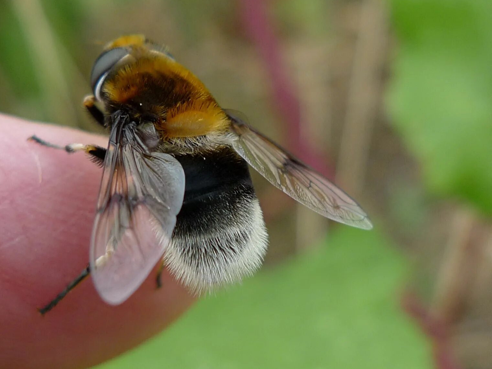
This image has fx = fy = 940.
the bumblebee mimic fly camera distance: 1.9 in.
the surface at (450, 183) camera distance: 2.8 in.
the surface at (453, 44) camera distance: 2.9 in.
